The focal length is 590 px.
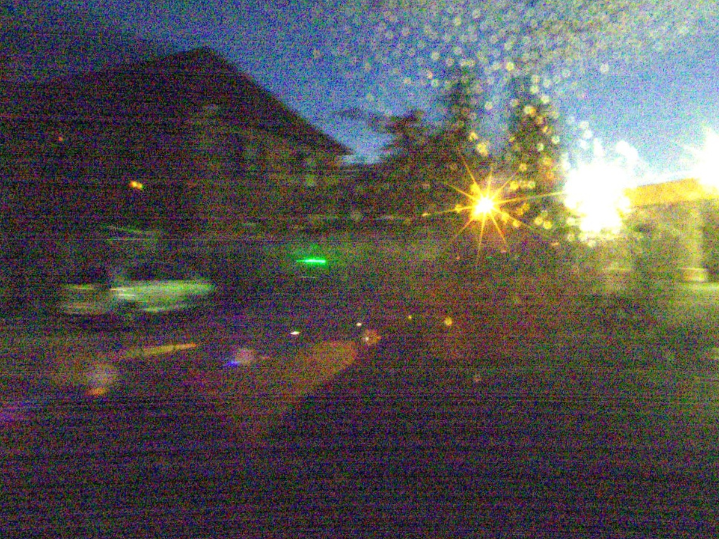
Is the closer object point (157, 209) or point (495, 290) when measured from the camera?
point (495, 290)

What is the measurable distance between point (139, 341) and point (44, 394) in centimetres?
480

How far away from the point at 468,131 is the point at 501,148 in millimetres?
2054

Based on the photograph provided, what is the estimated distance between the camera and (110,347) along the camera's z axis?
12.2 meters

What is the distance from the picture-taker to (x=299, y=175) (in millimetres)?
27210

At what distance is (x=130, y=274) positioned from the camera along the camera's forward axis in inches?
593

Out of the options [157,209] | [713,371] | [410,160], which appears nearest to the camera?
[713,371]

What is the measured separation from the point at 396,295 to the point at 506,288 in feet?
25.5

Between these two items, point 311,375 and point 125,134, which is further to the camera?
point 125,134

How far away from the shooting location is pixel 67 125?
24.5 metres

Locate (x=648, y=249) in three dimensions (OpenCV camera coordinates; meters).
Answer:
(6.56, -0.43, 12.75)

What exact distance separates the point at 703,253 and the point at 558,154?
153 ft

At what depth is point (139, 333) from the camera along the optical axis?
45.9 ft

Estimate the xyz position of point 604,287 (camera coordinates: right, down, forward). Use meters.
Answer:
(5.77, 0.41, 13.33)

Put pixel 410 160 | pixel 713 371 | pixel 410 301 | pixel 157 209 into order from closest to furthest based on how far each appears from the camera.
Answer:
1. pixel 713 371
2. pixel 410 301
3. pixel 157 209
4. pixel 410 160

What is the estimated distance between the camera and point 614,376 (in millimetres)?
7685

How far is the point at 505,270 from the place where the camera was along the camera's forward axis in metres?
9.15

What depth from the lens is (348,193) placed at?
91.7 feet

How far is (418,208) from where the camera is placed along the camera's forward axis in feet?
85.1

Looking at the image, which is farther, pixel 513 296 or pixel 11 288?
pixel 11 288

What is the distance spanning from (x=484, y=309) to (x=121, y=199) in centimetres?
1825

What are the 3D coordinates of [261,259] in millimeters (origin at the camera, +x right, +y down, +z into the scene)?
(-2911, -298, 18299)

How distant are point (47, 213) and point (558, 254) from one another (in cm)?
2134
